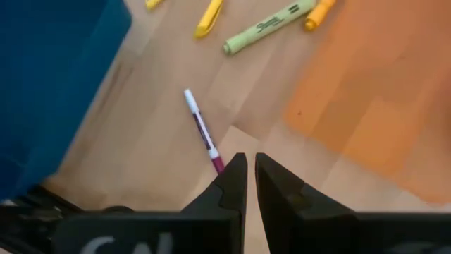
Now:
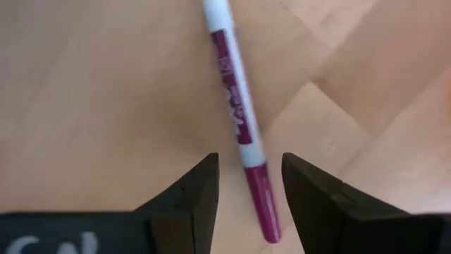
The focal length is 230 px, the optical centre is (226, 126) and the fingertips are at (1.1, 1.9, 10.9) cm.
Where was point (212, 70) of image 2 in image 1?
[194, 127]
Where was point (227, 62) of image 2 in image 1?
[198, 123]
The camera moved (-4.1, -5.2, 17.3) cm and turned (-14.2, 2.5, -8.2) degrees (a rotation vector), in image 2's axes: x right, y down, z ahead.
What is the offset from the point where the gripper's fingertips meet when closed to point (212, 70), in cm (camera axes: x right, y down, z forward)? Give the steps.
Match in image 1: (194, 127)
Lens distortion: small
Without the rotation = (194, 127) rotated by (14.2, -2.5, 8.2) degrees = (187, 63)
Disparity in x = 187 − 212 = -25 px
Pixels from centre = 187 − 226 = -39 px
Depth = (focal length × move right − pixels from centre × move ahead) / disparity = (230 × (-4.1) − (-39) × 17.3) / (-25) = (-943 − (-674.7)) / (-25) = -268.3 / (-25) = 10.7 cm
Right of the camera = (x − centre x) × depth / focal length = (212 − 226) × 10.7 / 230 = -0.7 cm
Down from the camera = (y − centre y) × depth / focal length = (70 − 126) × 10.7 / 230 = -2.6 cm
From the fingertips = (right, down, depth) − fingertips = (-0.7, -2.6, 10.7) − (1.1, 1.9, 10.9) = (-1.8, -4.5, -0.2) cm
Between the fingers? no
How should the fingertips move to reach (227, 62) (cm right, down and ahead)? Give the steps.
Match in image 1: (198, 123)
Lens distortion: small
Without the rotation = (198, 123) rotated by (14.2, -2.5, 8.2) degrees = (191, 60)
Disparity in x = 191 − 227 = -36 px
Pixels from centre = 191 − 226 = -35 px
Depth = (focal length × move right − pixels from centre × move ahead) / disparity = (230 × (-4.1) − (-35) × 17.3) / (-36) = (-943 − (-605.5)) / (-36) = -337.5 / (-36) = 9.4 cm
Right of the camera = (x − centre x) × depth / focal length = (227 − 226) × 9.4 / 230 = 0.0 cm
Down from the camera = (y − centre y) × depth / focal length = (62 − 126) × 9.4 / 230 = -2.6 cm
From the fingertips = (right, down, depth) − fingertips = (0.0, -2.6, 9.4) − (1.1, 1.9, 10.9) = (-1.1, -4.5, -1.5) cm
Between the fingers? no
